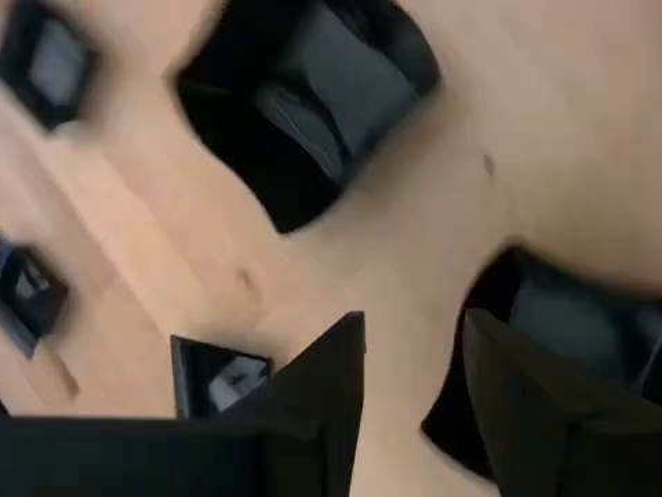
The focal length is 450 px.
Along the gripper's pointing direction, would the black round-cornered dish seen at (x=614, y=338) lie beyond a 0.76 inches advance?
Yes

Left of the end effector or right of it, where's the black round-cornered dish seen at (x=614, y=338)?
right

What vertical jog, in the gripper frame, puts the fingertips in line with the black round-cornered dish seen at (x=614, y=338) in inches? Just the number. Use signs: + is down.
+1.3

